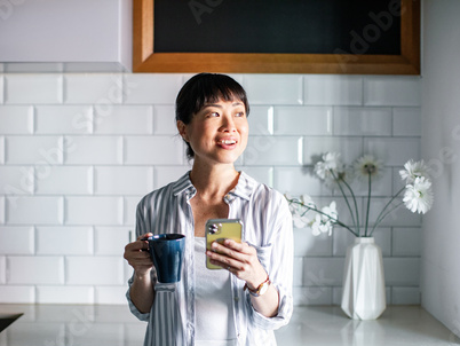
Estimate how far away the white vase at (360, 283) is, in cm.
184.8
